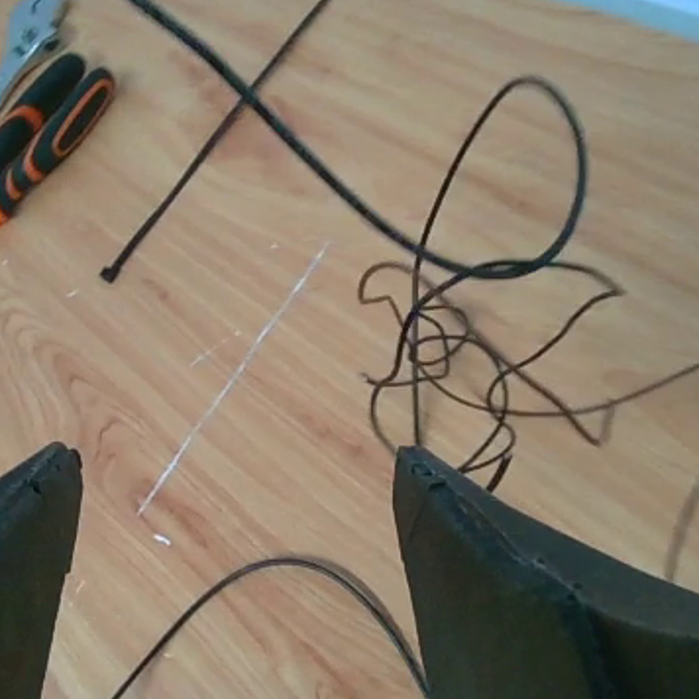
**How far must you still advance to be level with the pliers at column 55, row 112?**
361 millimeters

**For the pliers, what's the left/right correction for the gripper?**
left 113 millimeters

